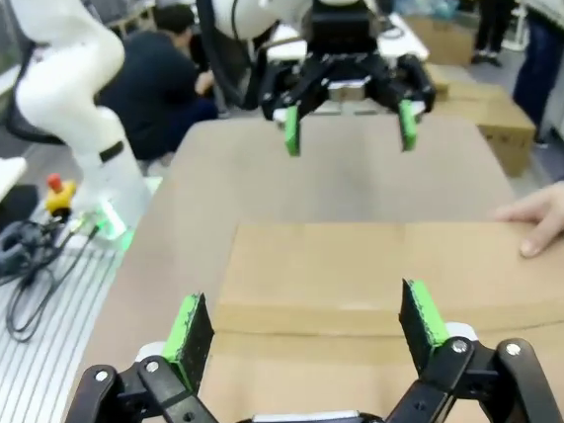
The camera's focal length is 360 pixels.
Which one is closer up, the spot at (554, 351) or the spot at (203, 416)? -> The spot at (203, 416)
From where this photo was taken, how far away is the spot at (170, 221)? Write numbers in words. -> Fifty-three centimetres
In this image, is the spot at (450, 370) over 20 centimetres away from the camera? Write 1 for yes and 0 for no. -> 0
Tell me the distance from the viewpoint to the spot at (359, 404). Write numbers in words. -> Twenty-one centimetres
